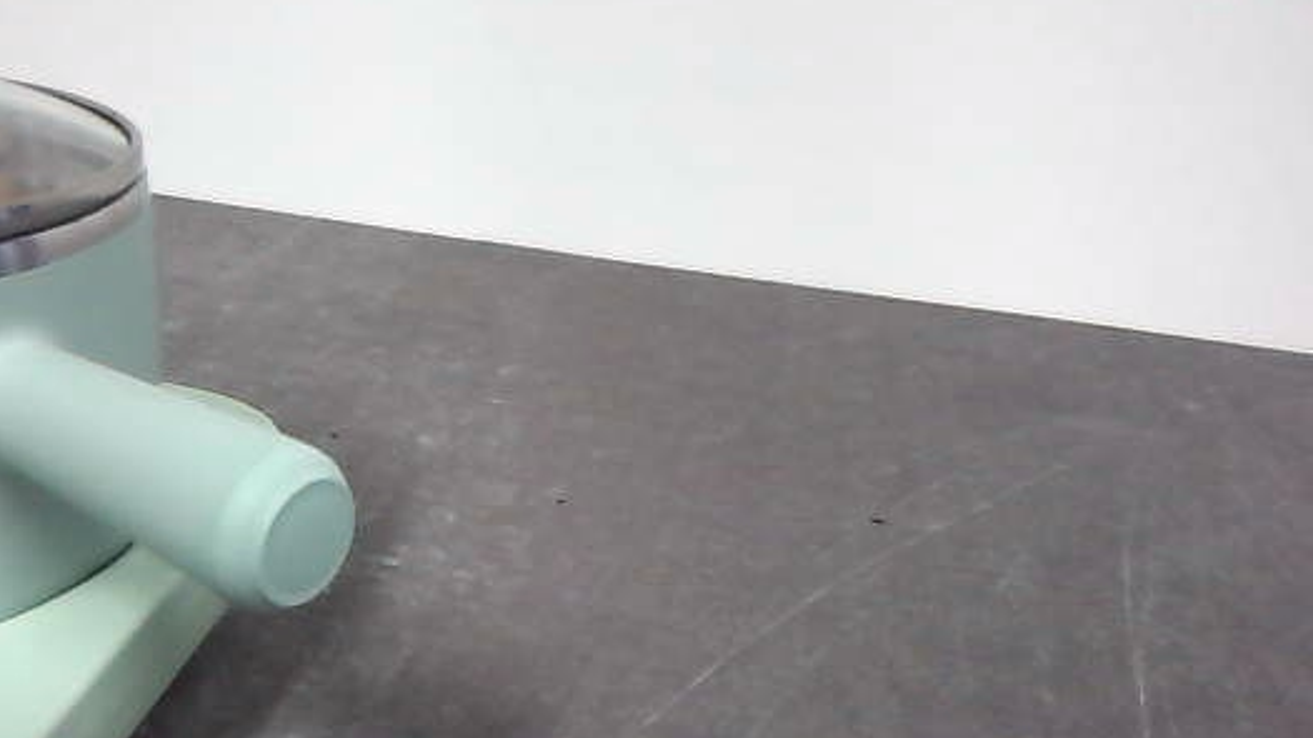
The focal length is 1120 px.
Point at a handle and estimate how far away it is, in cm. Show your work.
Position in the image: (193, 474)
Opposite edges: (118, 526), (197, 393)
Apparent size = √((197 - 118)² + (526 - 393)²) = 155 px
Physical size ≈ 2.9 cm
Distance from the camera = focal length × physical size / apparent size = 1120 × 2.9 / 155 = 21.0 cm
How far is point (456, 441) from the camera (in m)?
0.484
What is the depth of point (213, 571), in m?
0.197
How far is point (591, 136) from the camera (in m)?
0.689
